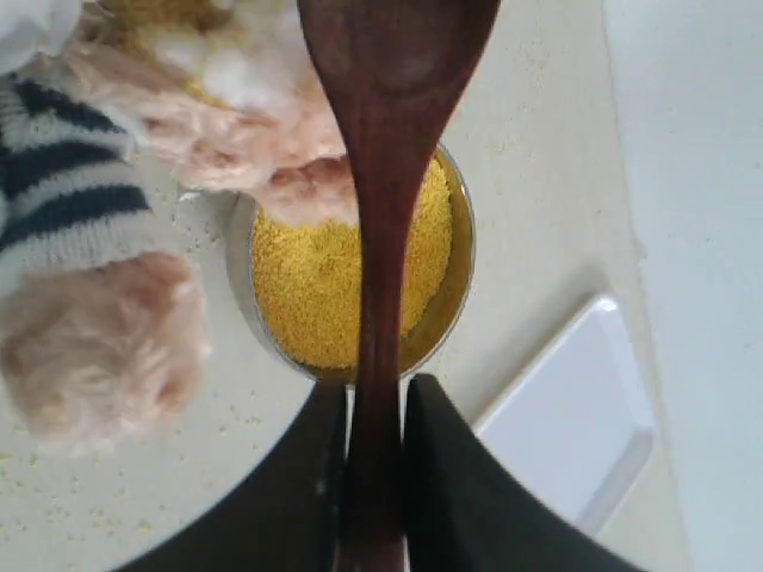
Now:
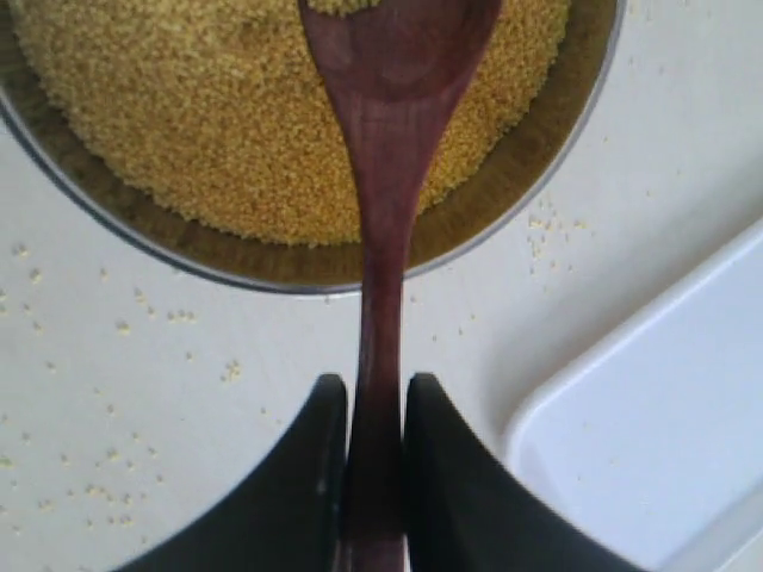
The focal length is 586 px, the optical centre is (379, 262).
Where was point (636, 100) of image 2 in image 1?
[481, 267]
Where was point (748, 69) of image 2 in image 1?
[535, 243]
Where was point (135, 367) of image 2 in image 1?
[235, 453]
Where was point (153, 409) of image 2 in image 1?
hidden
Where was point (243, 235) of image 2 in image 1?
[320, 363]
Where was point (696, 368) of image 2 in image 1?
[541, 422]
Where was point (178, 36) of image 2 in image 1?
[297, 277]
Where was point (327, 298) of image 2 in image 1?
hidden
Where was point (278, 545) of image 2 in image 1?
on the gripper
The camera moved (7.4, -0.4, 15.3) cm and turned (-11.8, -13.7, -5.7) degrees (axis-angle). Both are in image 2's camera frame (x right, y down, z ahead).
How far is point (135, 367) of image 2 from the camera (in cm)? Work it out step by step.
Match in image 1: (235, 453)
Lens distortion: small
Corrected for the turn = (235, 453) rotated by (11.8, 13.7, 5.7) degrees = (370, 315)
Parallax in x = 370 - 135 = 235 px
Pixels from centre = 370 - 379 = -9 px
Depth = (focal length × move right - pixels from centre × move ahead) / parallax = (586 × 7.4 - (-9) × 15.3) / 235 = (4336.4 - (-137.7)) / 235 = 4474.1 / 235 = 19.0 cm
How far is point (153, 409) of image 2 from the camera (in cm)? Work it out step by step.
Match in image 1: hidden, so can't triangulate
Depth ≈ 19.7 cm
